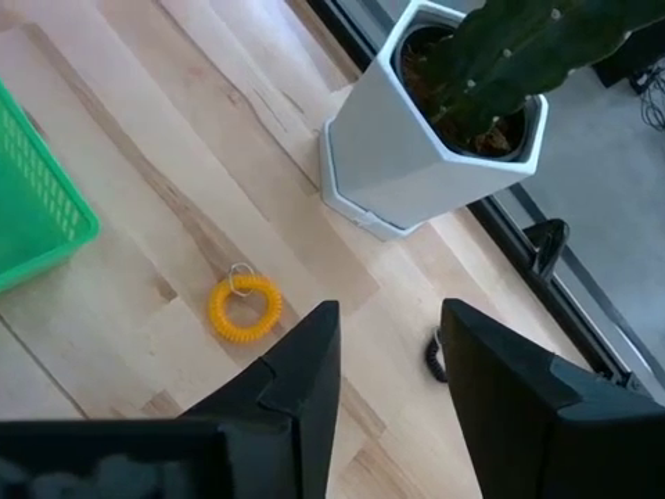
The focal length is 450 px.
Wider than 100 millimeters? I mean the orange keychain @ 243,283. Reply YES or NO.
NO

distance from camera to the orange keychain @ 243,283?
328 millimeters

